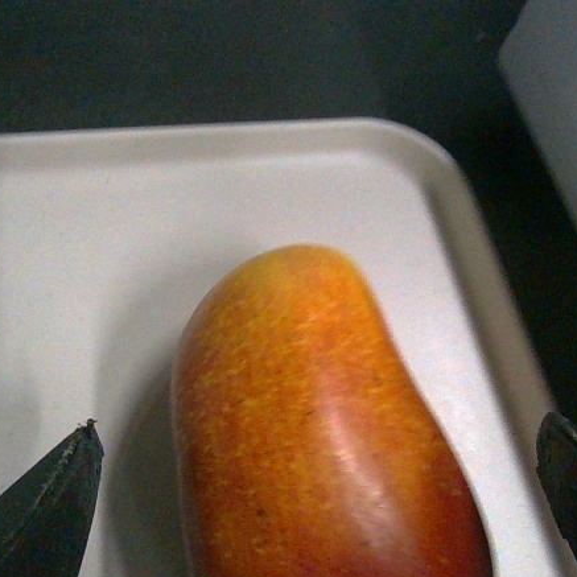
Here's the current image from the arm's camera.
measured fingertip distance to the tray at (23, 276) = 11 cm
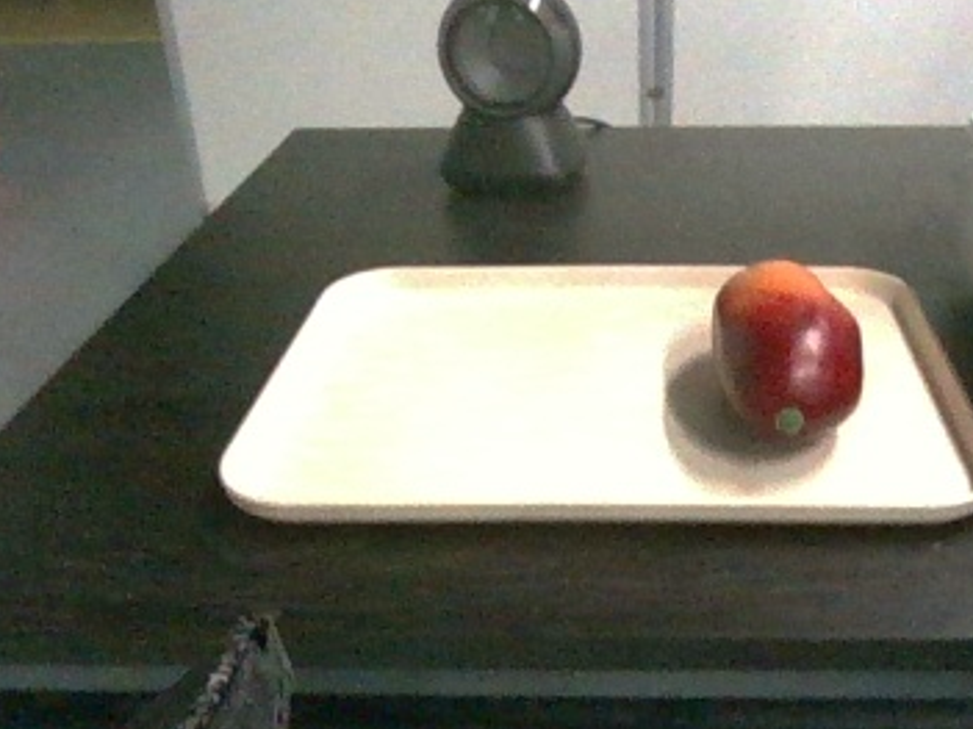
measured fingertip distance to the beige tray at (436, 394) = 42 cm
